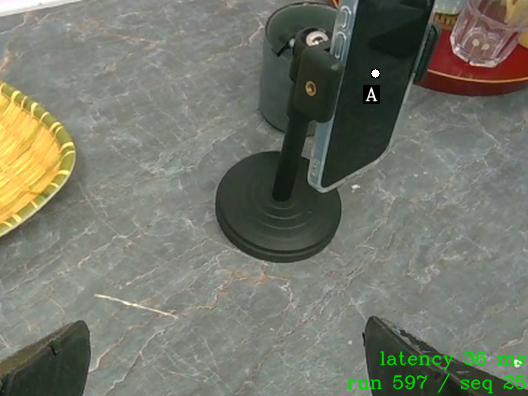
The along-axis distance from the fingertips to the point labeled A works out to 7.1 in.
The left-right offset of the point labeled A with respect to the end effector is 3.3 in to the right.
